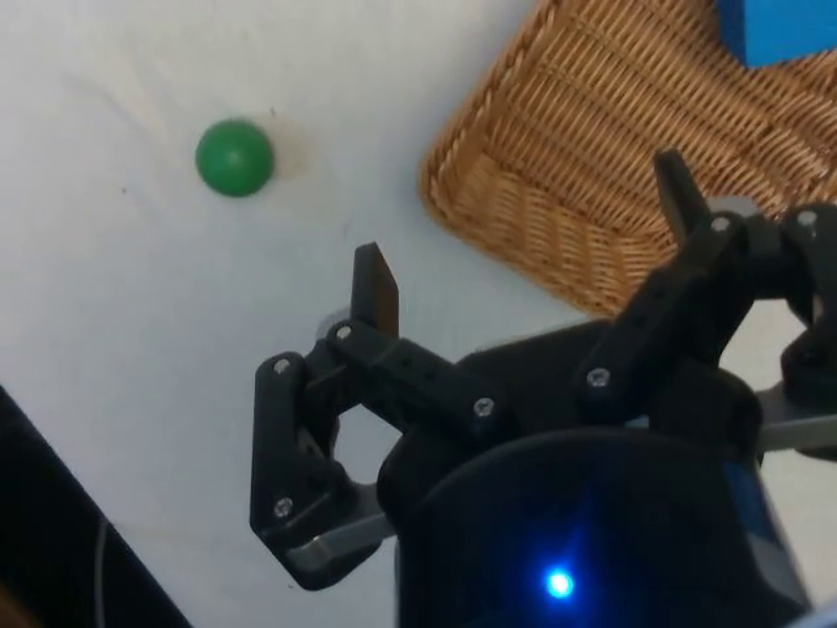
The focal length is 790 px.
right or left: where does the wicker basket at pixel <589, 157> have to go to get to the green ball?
left
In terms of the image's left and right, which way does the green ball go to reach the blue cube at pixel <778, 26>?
right
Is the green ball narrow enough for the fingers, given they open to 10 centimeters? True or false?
true
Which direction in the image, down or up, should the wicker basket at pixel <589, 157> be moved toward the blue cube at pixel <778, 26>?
up
